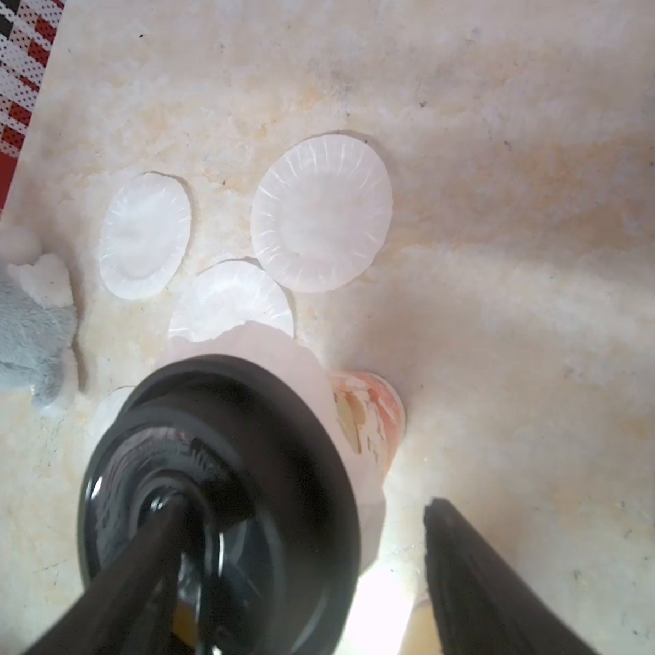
The black lid at column 221, row 485: lateral and vertical shift needed to align the TCP? Answer in a sentence. To aim the arm at the black lid at column 221, row 485, jog it 2.0 cm to the left and 1.6 cm up.
